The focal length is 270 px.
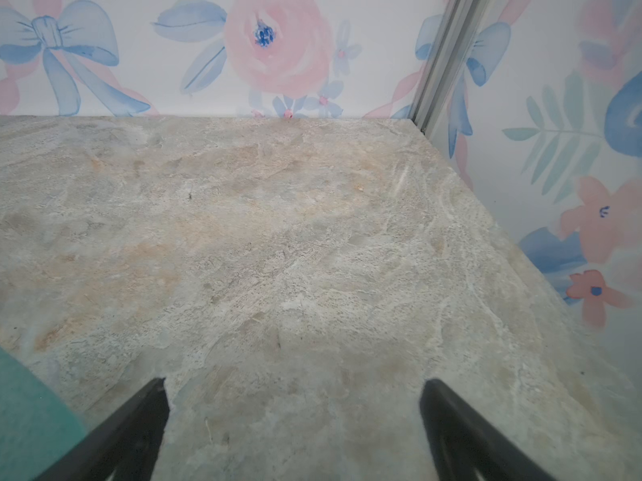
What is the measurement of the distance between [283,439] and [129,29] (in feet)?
1.423

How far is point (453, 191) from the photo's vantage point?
319mm

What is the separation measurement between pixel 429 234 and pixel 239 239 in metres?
0.178

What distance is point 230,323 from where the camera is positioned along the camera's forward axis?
0.182 meters

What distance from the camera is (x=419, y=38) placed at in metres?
0.398

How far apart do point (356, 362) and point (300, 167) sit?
0.208m

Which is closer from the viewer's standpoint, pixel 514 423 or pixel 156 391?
pixel 156 391

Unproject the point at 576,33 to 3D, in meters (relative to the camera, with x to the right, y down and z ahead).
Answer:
(0.233, -0.178, 0.273)

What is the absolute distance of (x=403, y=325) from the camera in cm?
20.2

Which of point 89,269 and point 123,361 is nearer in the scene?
point 123,361

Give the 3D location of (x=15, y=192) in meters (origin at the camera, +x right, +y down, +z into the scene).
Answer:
(-0.285, -0.042, 0.225)

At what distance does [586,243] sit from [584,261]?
0.016 metres

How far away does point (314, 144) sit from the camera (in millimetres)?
346

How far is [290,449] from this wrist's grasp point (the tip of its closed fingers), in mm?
75

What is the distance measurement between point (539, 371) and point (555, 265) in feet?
0.504

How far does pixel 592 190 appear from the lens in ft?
0.884

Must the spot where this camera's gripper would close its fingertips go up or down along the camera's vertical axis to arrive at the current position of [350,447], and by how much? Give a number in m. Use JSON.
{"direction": "down", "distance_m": 0.056}

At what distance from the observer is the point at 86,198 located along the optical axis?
0.234 m

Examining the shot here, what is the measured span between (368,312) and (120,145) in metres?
0.319

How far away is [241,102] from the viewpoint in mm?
394

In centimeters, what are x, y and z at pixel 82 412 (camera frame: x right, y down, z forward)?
(-13.1, 8.8, 13.6)

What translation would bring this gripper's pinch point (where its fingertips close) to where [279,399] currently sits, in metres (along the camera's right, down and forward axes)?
(-0.015, 0.037, 0.064)

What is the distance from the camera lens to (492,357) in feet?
0.648

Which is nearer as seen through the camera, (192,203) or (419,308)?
(419,308)

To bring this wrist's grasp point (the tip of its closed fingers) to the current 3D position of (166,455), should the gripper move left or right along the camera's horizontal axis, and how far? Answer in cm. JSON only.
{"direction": "left", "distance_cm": 7.0}

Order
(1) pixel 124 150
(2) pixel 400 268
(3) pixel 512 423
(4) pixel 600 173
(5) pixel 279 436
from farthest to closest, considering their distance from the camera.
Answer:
(1) pixel 124 150, (4) pixel 600 173, (2) pixel 400 268, (3) pixel 512 423, (5) pixel 279 436

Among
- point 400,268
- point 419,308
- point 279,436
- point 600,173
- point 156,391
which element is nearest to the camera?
point 156,391
